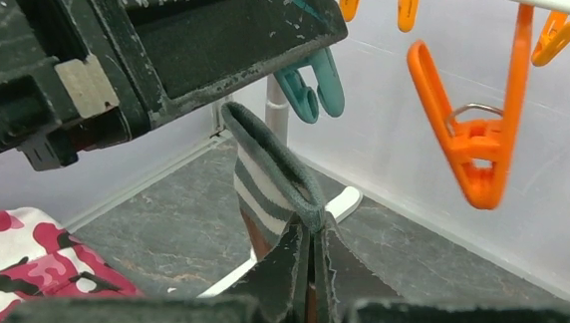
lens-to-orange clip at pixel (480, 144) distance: 4.8 inches
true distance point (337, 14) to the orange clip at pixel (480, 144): 2.4 inches
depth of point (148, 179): 29.1 inches
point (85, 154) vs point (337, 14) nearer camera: point (337, 14)
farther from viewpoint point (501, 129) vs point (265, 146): point (265, 146)
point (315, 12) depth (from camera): 5.3 inches
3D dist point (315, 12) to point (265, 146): 1.8 inches
